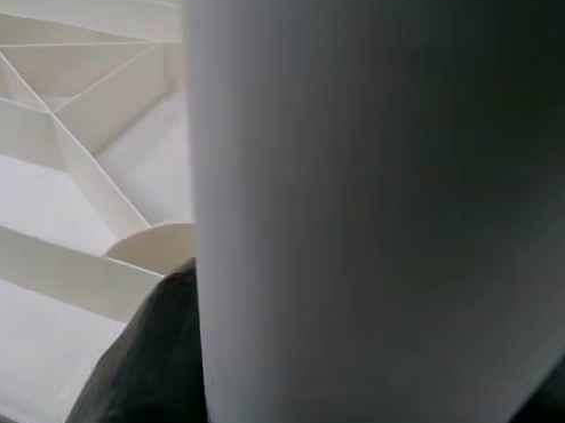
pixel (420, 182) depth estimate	1.7 in
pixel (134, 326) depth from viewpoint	2.5 in
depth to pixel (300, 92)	1.6 in
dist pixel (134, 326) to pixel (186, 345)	0.4 in
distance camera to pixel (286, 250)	1.9 in
